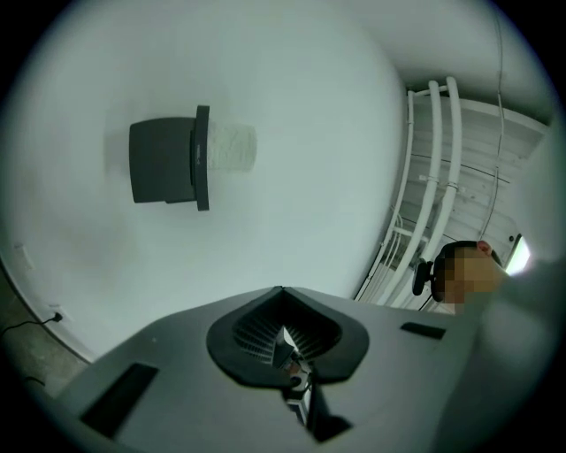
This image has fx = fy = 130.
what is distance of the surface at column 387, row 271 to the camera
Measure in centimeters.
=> I'd say 109.9 centimeters.
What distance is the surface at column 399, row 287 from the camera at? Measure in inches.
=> It's roughly 42.0 inches from the lens.
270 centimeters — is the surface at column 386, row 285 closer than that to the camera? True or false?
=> True.
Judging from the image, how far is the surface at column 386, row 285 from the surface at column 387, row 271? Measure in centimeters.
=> The distance is about 14.9 centimeters.
